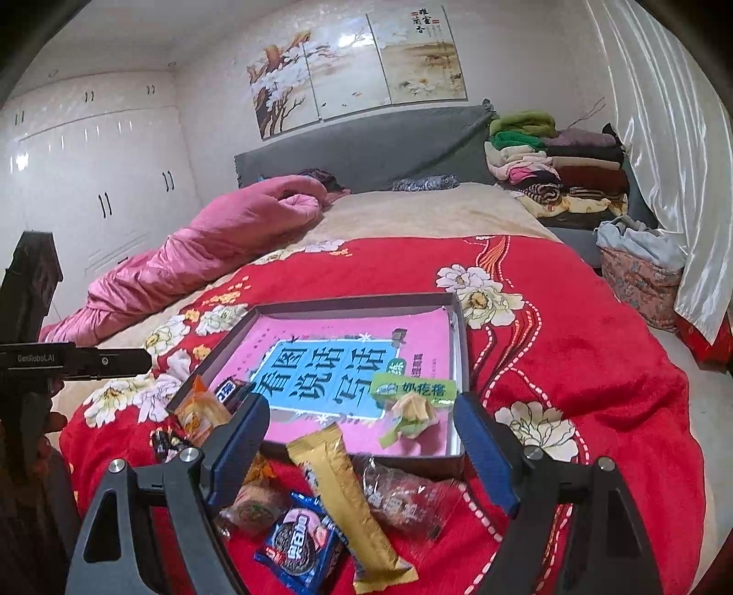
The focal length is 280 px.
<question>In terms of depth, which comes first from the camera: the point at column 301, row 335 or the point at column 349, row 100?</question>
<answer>point at column 301, row 335</answer>
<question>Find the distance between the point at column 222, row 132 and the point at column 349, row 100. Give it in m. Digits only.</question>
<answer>1.323</answer>
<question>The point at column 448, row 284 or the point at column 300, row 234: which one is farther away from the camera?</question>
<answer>point at column 300, row 234</answer>
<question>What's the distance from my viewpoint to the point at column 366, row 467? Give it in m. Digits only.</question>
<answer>0.168</answer>
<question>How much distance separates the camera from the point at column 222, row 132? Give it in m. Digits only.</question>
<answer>2.068</answer>
